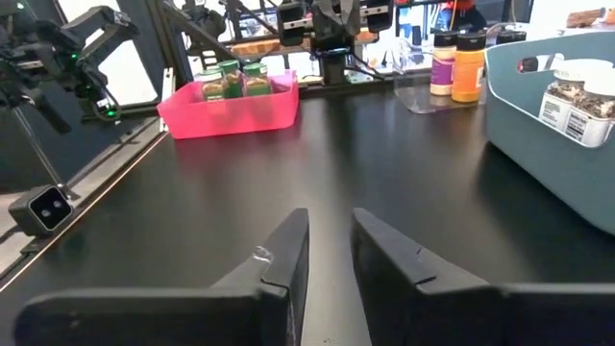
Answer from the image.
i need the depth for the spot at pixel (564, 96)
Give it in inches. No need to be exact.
13 inches.

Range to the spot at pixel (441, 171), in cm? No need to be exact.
37 centimetres.

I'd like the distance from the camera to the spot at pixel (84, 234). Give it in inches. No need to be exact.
14 inches.

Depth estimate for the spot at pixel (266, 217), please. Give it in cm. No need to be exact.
34 centimetres.

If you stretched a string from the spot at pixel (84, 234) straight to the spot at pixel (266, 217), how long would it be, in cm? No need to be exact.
22 centimetres.

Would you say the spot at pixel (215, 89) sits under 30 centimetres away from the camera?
No.

